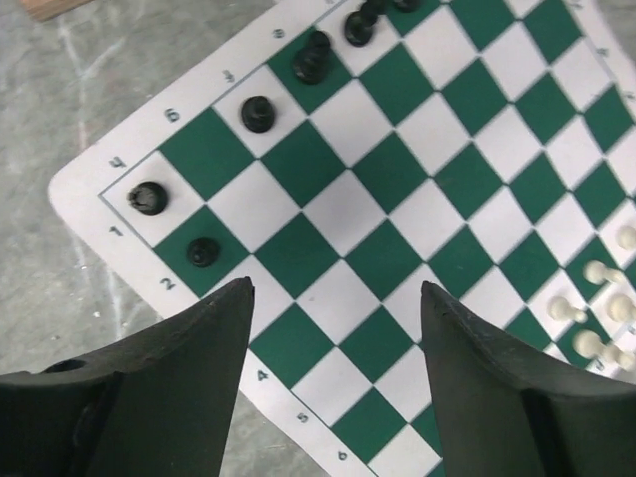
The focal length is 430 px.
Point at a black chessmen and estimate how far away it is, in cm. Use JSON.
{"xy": [147, 196], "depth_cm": 21.0}
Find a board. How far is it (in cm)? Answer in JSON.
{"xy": [459, 167], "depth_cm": 27.1}
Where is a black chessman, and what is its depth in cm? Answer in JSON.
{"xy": [312, 61], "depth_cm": 21.7}
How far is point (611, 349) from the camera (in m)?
0.312
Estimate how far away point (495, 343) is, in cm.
9.1
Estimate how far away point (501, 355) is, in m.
0.084
